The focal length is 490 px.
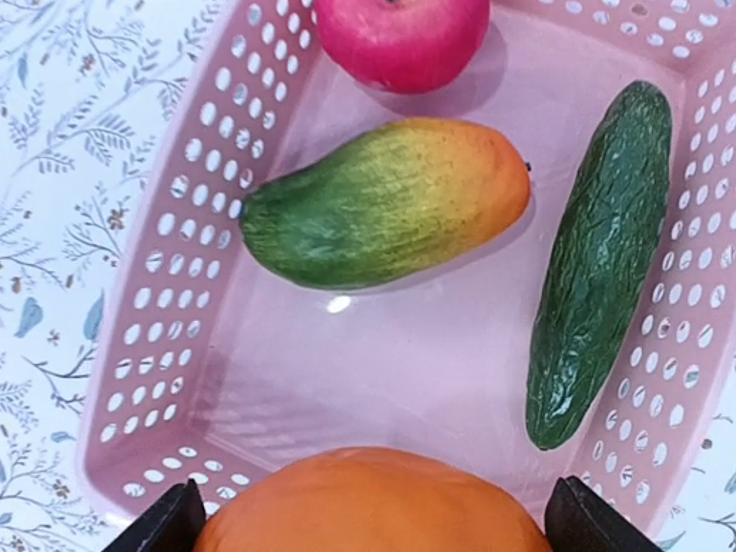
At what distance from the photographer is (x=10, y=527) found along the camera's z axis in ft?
0.862

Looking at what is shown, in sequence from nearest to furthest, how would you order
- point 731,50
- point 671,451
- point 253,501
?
1. point 253,501
2. point 671,451
3. point 731,50

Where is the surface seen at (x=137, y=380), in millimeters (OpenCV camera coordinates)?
(-98, 45, 188)

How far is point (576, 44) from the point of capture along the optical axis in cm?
21.5

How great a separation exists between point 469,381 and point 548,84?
14.9 cm

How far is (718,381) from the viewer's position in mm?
129

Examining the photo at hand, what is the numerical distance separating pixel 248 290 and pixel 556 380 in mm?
149

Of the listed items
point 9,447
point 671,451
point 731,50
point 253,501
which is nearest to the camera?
point 253,501

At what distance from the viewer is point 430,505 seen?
73 mm

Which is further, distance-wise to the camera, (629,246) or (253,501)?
(629,246)

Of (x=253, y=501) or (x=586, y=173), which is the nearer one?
(x=253, y=501)

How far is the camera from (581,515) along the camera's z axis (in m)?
0.077

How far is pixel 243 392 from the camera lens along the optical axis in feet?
0.772

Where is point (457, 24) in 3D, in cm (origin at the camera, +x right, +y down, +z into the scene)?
(3.4, -9.5, 16.6)

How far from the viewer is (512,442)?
0.216 m

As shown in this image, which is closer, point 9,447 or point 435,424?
point 435,424

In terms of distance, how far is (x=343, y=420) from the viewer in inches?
8.96

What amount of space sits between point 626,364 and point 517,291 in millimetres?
61

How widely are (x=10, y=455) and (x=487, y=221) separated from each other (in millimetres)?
341

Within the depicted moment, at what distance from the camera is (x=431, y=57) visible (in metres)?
0.173

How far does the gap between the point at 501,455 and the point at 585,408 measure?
50mm

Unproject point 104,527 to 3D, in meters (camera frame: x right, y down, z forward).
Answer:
(-0.166, 0.160, 0.249)

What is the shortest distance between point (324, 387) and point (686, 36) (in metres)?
0.243
